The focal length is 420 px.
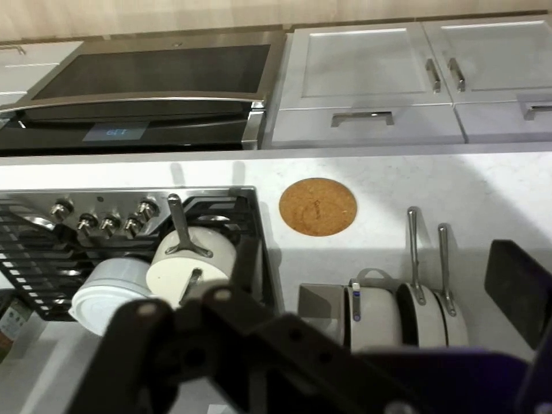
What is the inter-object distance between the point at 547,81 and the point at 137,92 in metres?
1.090

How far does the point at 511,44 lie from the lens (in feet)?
4.169

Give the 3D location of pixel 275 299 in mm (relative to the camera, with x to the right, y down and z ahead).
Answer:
(-2, 274, 1242)

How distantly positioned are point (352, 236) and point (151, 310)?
3.152 ft

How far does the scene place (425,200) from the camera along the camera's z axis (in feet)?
3.083

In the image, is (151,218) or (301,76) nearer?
(151,218)

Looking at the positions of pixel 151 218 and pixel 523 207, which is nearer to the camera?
pixel 523 207

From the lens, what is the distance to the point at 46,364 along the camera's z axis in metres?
1.323

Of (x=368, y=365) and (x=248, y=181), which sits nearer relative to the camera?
(x=368, y=365)

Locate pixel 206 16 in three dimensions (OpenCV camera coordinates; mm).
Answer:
(-269, -744, 1660)

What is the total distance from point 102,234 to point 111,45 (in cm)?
86.3

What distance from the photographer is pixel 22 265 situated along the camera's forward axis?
1215 mm

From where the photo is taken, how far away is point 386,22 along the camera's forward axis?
5.197 ft

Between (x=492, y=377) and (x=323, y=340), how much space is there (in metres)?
0.036

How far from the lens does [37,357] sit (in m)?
1.347

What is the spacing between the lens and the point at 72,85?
4.351 feet

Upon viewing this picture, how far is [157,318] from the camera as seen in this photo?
10.4cm
